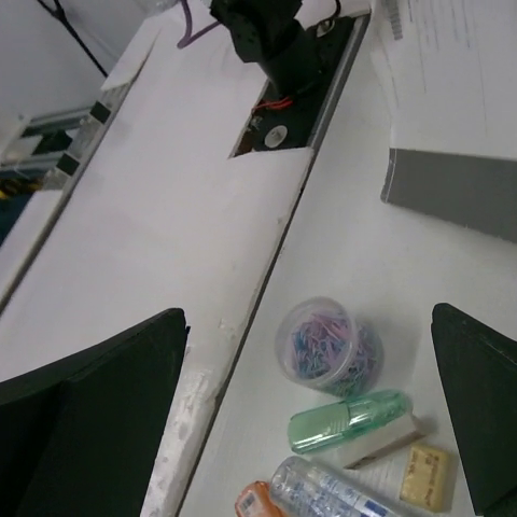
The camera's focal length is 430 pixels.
right or left: where does the bottle at (326, 425) have to go to get to the beige eraser at (427, 465)?
[A] right
[B] left
=> A
Please say whether the bottle at (326, 425) is too wide for gripper fingers that open to 2 inches.
[A] Yes
[B] No
=> B
